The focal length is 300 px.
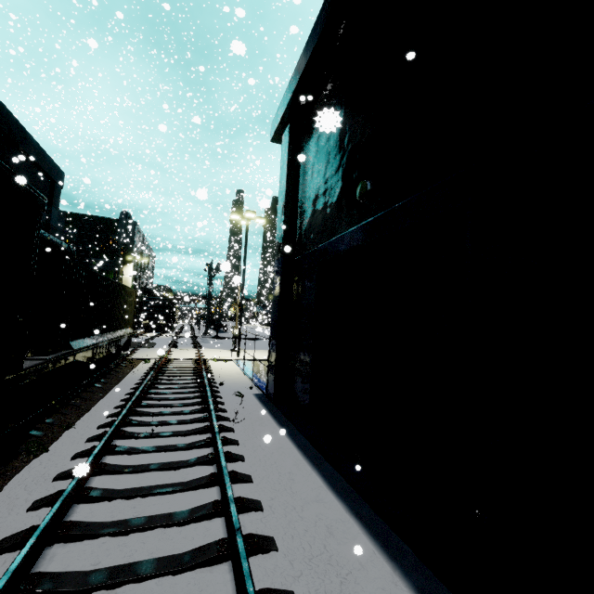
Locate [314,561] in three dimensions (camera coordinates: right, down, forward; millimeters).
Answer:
(201, 3089, 3475)

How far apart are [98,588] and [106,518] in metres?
1.17

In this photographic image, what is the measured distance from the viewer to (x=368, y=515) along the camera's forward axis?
4441 millimetres

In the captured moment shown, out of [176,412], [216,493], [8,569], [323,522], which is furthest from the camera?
[176,412]

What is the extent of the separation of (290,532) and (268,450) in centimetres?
263

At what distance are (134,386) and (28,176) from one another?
1256cm

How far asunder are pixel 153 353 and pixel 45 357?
1348 cm

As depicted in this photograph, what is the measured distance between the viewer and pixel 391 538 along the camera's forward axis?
13.1ft

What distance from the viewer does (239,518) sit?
401 cm

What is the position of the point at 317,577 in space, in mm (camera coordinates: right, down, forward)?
(226, 3045, 3221)

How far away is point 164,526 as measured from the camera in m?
3.79

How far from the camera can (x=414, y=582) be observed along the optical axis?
131 inches

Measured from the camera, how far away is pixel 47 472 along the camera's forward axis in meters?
4.98

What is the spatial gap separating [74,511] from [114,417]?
4.01m

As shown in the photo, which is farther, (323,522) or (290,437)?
(290,437)

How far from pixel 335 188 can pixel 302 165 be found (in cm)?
344

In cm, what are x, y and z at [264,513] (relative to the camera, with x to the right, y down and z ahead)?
(-45, 304, 416)

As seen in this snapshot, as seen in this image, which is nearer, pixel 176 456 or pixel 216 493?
pixel 216 493

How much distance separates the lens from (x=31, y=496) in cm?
433

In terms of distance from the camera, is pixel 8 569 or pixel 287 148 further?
pixel 287 148

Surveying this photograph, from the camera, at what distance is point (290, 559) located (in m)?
3.40

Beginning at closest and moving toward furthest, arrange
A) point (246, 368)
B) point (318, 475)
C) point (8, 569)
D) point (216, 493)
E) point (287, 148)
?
point (8, 569) → point (216, 493) → point (318, 475) → point (287, 148) → point (246, 368)

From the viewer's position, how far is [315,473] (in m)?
5.57
